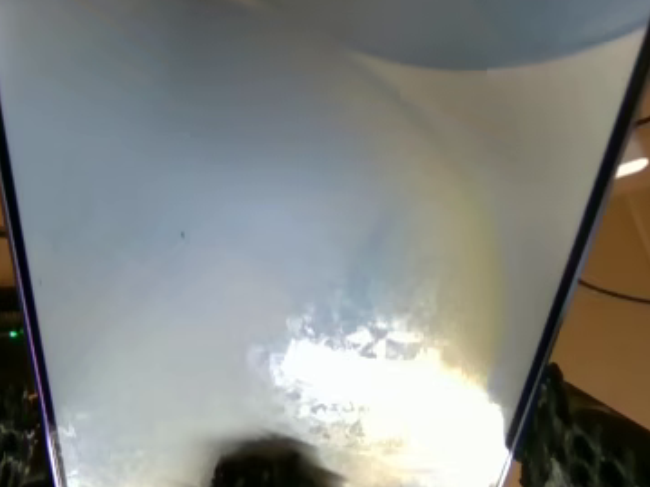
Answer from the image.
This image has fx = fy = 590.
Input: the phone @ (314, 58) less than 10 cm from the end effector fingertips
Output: Yes.
